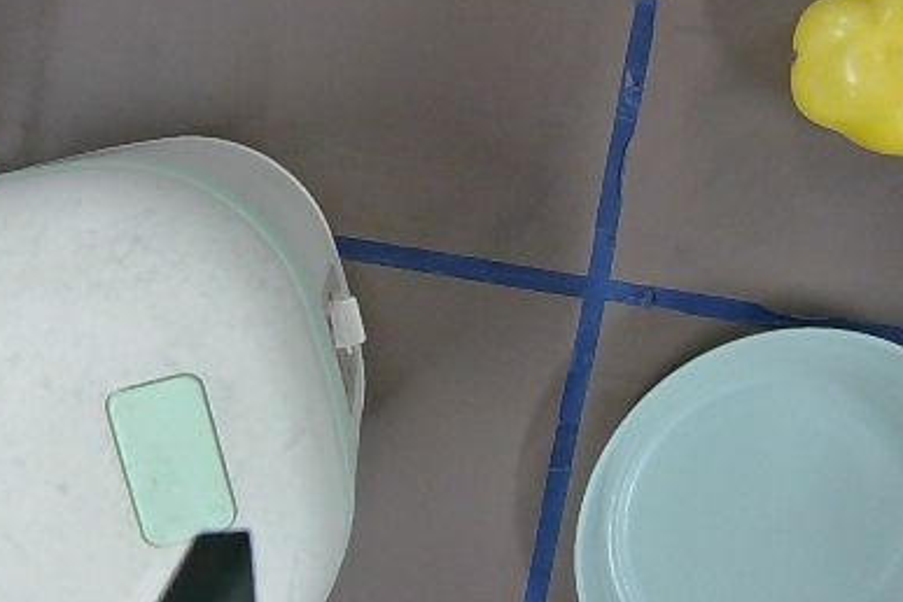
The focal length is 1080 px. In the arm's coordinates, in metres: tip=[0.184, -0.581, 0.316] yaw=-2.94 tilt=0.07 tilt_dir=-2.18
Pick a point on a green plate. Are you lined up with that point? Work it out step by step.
Green plate: at (759, 495)
Going straight down, the gripper lands at: (491, 256)
Gap right in the image ≈ 0.120 m
Gap up in the image ≈ -0.112 m
Image right, in the arm's axes = (cos(yaw), sin(yaw)) = (cos(-2.94), sin(-2.94)) = (-0.980, -0.200)
Image up, in the arm's axes = (-sin(yaw), cos(yaw)) = (0.200, -0.980)
Move = gap right × image right + gap up × image up = 0.120 × (-0.980, -0.200) + (-0.112) × (0.200, -0.980) = (-0.140, 0.086) m
New position = tip + move = (0.184, -0.581) + (-0.140, 0.086) = (0.044, -0.495) m
Length of the move = √((-0.140)² + 0.086²) = 0.164 m
Lined up (within 0.02 m)? 0.164 ≥ 0.02, so no
